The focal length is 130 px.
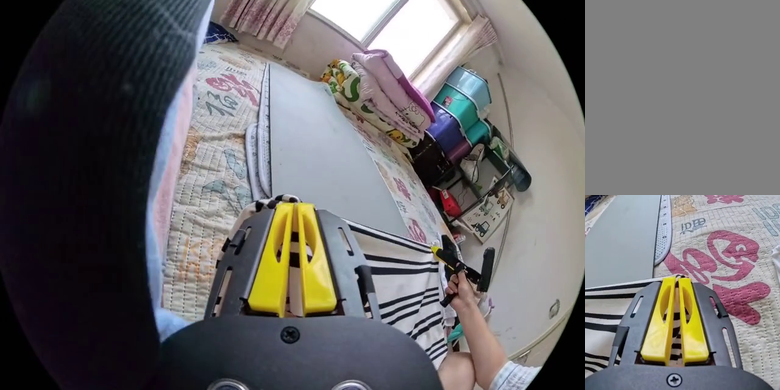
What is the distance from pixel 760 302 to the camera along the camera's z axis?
228mm

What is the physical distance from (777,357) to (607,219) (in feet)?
3.331

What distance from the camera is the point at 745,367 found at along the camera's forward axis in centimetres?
19.2

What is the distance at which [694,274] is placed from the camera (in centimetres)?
30.4

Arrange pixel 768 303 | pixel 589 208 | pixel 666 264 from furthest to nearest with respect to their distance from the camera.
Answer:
pixel 589 208 → pixel 666 264 → pixel 768 303

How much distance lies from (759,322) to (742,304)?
4.8 centimetres

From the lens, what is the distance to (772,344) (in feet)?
0.628

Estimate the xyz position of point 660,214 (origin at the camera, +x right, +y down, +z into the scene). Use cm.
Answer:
(-8.7, -32.4, 47.3)

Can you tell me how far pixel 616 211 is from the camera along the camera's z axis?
2.276ft

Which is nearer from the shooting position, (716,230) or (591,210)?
(716,230)

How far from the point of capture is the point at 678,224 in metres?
0.415

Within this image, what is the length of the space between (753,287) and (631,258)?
1.152 feet

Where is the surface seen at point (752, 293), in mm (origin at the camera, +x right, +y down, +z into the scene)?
(141, 4, 240)

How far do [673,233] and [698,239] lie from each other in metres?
0.100

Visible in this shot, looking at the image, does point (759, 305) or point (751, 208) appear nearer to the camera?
point (759, 305)

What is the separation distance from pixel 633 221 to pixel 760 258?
0.537 meters

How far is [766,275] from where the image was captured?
0.804 feet

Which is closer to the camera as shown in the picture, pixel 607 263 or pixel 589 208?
pixel 607 263

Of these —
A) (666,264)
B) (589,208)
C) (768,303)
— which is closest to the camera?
(768,303)

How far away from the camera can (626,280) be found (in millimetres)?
342

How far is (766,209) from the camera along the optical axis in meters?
0.329

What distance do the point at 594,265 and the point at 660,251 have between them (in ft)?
0.976

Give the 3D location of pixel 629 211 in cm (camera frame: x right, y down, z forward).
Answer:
(-30.2, -45.7, 60.3)
